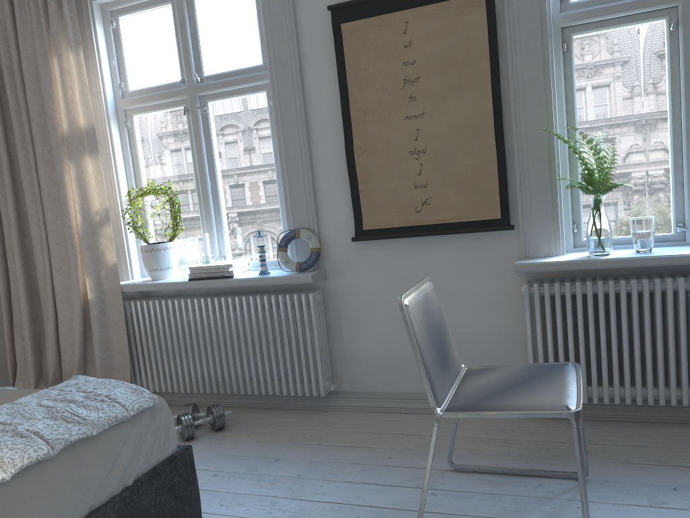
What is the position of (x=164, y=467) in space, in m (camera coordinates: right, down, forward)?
(-0.59, 0.64, 1.95)

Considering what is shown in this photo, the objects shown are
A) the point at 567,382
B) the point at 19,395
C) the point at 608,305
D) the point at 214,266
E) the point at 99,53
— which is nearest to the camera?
the point at 567,382

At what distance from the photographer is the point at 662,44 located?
254 centimetres

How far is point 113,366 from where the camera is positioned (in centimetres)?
346

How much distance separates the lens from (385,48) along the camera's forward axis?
2.79m

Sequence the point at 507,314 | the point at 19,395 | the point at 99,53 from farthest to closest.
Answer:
the point at 99,53, the point at 507,314, the point at 19,395

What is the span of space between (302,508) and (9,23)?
9.87 feet

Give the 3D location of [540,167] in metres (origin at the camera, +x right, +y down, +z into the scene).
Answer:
(0.87, -0.45, 2.65)

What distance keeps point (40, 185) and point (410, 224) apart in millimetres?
2096

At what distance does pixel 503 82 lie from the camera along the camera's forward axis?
267 cm

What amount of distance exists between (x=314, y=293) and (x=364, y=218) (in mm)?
453

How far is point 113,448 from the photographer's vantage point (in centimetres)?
174

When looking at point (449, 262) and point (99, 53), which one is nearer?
point (449, 262)

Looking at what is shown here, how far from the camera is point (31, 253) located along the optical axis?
354 centimetres

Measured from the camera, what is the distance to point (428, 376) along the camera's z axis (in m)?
1.85

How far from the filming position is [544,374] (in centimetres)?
201

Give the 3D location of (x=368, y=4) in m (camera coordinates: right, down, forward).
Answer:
(0.11, -1.24, 2.78)

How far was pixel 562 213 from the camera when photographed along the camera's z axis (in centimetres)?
267

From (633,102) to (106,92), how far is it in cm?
278

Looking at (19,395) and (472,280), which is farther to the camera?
(472,280)

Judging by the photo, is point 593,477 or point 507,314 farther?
point 507,314

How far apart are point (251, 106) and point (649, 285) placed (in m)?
2.16

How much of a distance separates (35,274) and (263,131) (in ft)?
5.34
